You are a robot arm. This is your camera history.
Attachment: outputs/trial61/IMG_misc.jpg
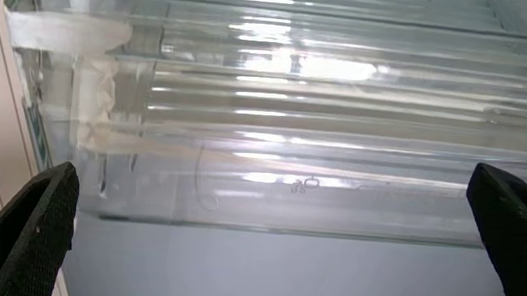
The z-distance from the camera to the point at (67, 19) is 0.23 meters.
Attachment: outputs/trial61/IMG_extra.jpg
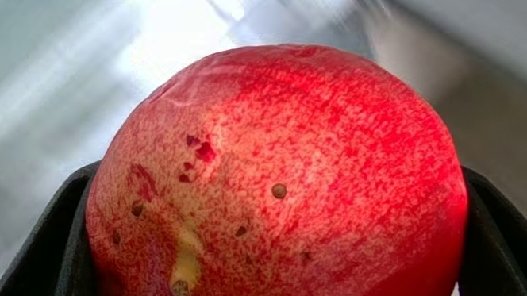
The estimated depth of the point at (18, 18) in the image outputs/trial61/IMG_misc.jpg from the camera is 0.23 meters.
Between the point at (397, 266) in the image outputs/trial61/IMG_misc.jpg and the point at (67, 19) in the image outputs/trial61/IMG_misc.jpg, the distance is 0.55 meters.
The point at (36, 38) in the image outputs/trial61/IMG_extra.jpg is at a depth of 0.54 meters.
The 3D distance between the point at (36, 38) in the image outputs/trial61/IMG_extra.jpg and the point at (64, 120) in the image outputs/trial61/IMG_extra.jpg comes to 0.09 meters.
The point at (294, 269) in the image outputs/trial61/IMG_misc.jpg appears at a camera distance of 0.67 meters.
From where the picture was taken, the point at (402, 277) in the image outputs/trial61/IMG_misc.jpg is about 0.69 meters away.
